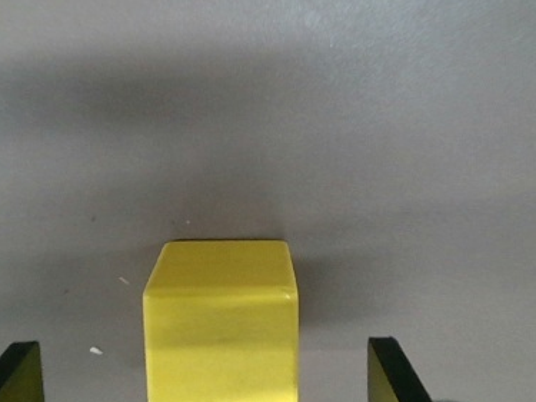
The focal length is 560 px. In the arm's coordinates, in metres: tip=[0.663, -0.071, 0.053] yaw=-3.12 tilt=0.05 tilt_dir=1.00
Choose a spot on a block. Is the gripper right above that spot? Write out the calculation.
Block: pixel (217, 334)
Going straight down, the gripper lands at: (209, 326)
Error right in the image ≈ 0.002 m
Error up in the image ≈ -0.003 m
Image right, in the arm's axes = (cos(yaw), sin(yaw)) = (cos(-3.12), sin(-3.12)) = (-1.000, -0.022)
Image up, in the arm's axes = (-sin(yaw), cos(yaw)) = (0.022, -1.000)
Move = error right × image right + error up × image up = 0.002 × (-1.000, -0.022) + (-0.003) × (0.022, -1.000) = (-0.002, 0.003) m
Target = tip + move = (0.663, -0.071) + (-0.002, 0.003) = (0.661, -0.068) m
Distance to move = √((-0.002)² + 0.003²) = 0.004 m
Lined up (within 0.02 m)? 0.004 < 0.02, so yes
